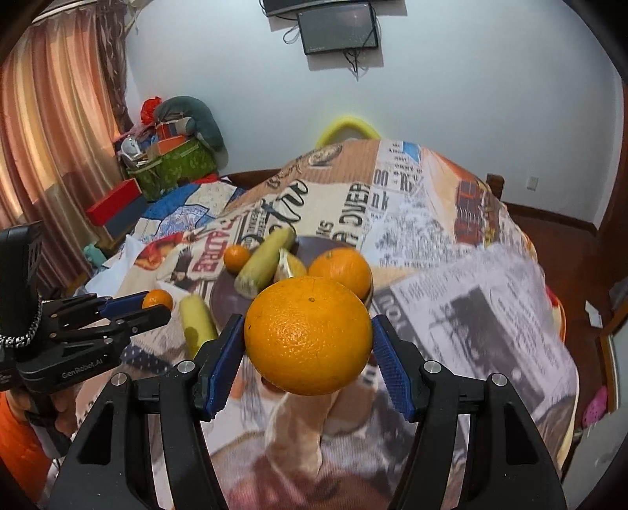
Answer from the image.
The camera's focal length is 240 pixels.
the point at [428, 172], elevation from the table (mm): 24
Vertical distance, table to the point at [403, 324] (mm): 0
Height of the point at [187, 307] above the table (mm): 28
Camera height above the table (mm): 213
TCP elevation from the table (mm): 104
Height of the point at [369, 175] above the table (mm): 29
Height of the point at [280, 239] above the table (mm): 37
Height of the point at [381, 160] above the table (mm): 42
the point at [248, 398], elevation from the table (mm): 0
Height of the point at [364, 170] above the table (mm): 36
